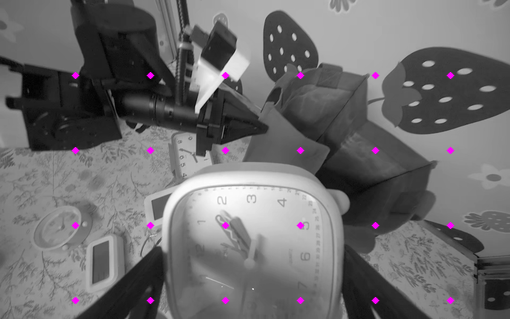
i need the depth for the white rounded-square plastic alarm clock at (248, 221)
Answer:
About 9.1 centimeters from the camera.
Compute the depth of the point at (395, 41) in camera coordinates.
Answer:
Approximately 33.6 centimeters.
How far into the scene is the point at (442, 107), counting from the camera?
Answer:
That's 35.0 centimeters.
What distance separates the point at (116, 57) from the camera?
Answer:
17.6 centimeters, roughly.
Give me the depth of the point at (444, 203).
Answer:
45.5 centimeters from the camera.
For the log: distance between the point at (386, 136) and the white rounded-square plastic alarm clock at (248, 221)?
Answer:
About 27.6 centimeters apart.
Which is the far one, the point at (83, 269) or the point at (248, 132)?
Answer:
My answer is the point at (83, 269).
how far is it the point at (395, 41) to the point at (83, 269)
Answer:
About 73.8 centimeters apart.
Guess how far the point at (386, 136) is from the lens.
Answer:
26.8 centimeters.
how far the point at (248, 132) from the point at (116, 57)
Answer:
My estimate is 16.8 centimeters.
